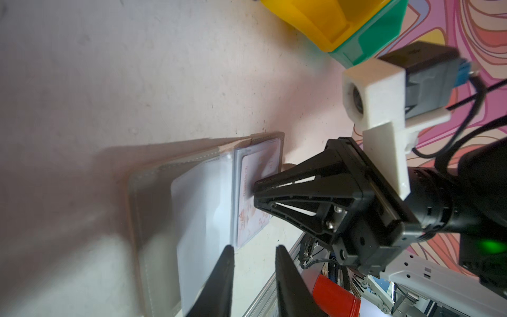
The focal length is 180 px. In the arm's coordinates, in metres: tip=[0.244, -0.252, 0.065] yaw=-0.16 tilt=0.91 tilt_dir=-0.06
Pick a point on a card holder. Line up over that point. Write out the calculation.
Card holder: pixel (153, 209)
Going straight down, the gripper lands at: (192, 215)
Gap right in the picture ≈ -0.022 m
Gap up in the picture ≈ 0.018 m
Picture right, in the arm's axes = (cos(yaw), sin(yaw)) = (cos(-0.16), sin(-0.16)) = (0.987, -0.159)
Picture up, in the arm's axes = (-sin(yaw), cos(yaw)) = (0.159, 0.987)
Move = gap right × picture right + gap up × picture up = -0.022 × (0.987, -0.159) + 0.018 × (0.159, 0.987) = (-0.019, 0.021) m
Goal = tip + move = (0.244, -0.252) + (-0.019, 0.021) = (0.225, -0.231) m
Distance to move = √((-0.019)² + 0.021²) = 0.028 m
Lined up already (within 0.02 m)? 0.028 ≥ 0.02, so no
